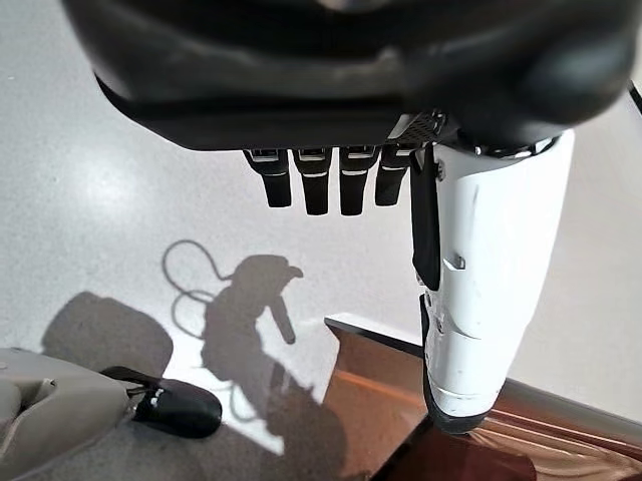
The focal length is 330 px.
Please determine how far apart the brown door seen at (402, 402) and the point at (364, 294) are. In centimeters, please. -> around 20 centimetres
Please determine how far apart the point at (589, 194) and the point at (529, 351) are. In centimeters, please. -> around 55 centimetres
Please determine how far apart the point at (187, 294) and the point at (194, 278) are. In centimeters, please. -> around 3 centimetres
